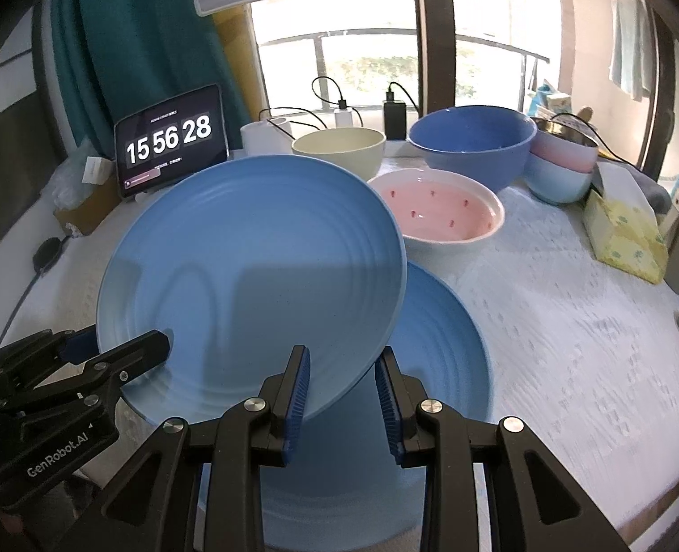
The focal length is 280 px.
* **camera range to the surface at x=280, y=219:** 18 centimeters
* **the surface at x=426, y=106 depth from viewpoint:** 49 centimeters
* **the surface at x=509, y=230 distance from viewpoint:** 26 centimeters
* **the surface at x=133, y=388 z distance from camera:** 10 centimeters
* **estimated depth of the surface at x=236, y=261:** 17 centimeters
